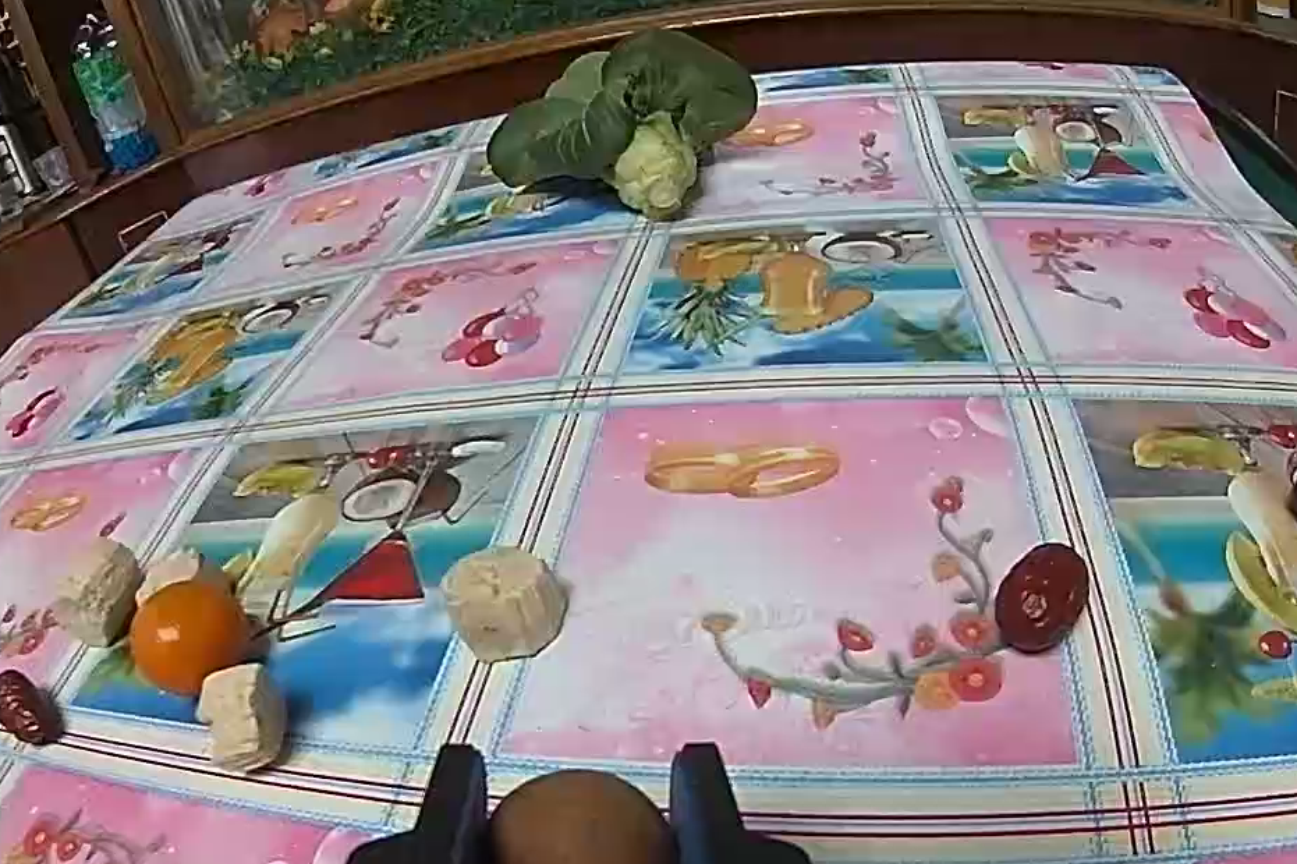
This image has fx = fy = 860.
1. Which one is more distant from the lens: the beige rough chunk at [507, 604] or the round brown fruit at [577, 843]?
beige rough chunk
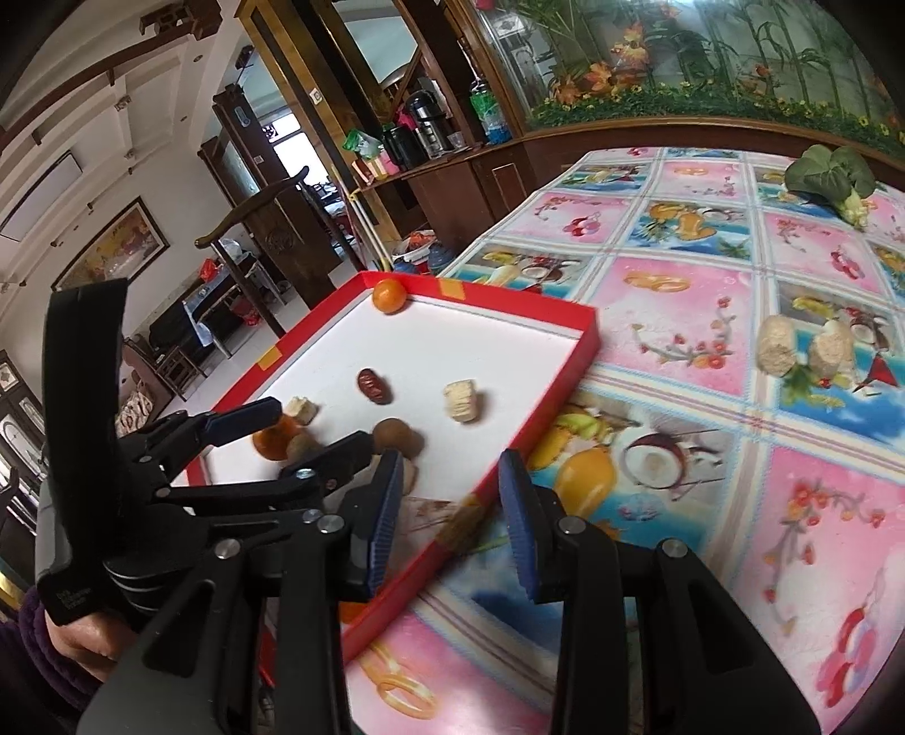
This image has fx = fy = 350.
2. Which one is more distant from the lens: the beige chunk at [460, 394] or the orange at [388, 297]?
orange
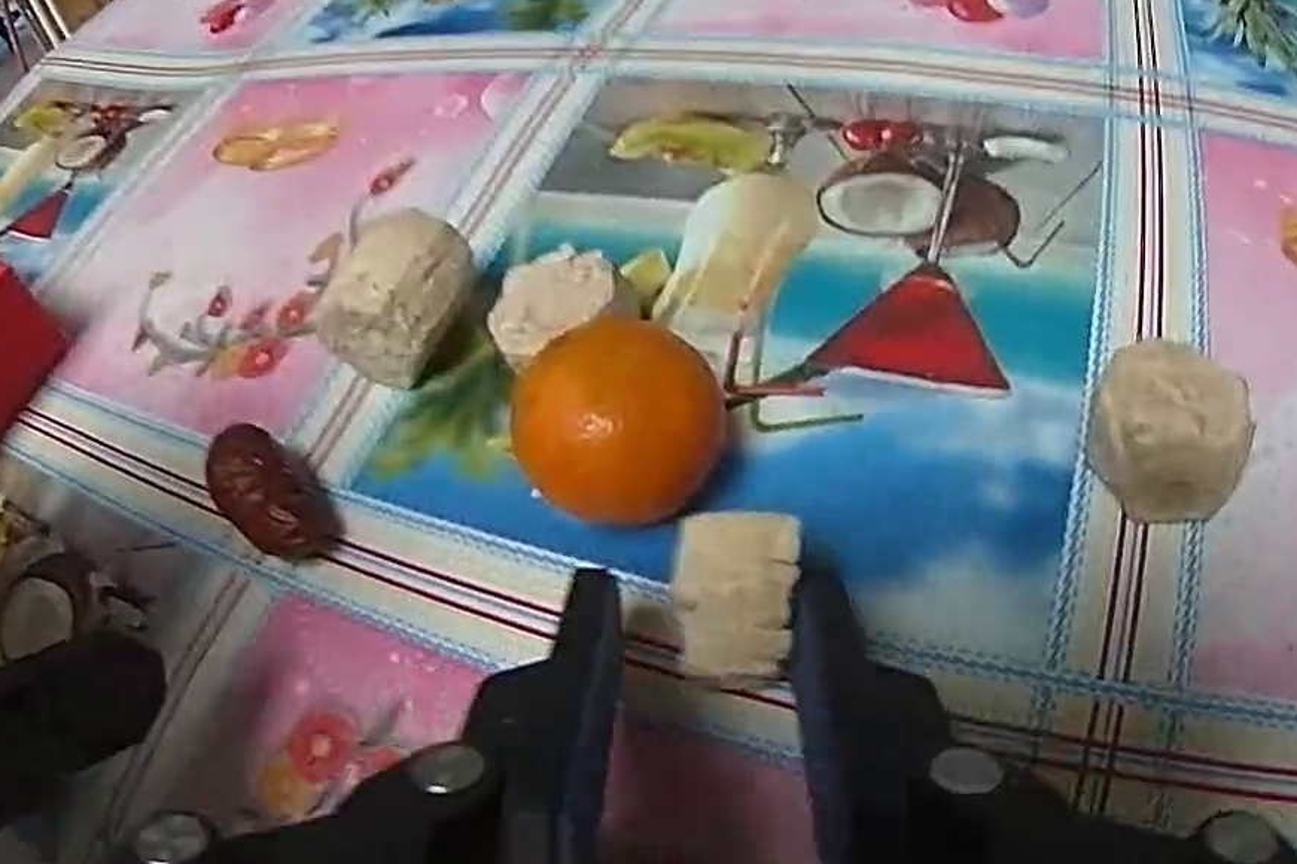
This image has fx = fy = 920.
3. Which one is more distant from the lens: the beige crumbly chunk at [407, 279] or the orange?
beige crumbly chunk
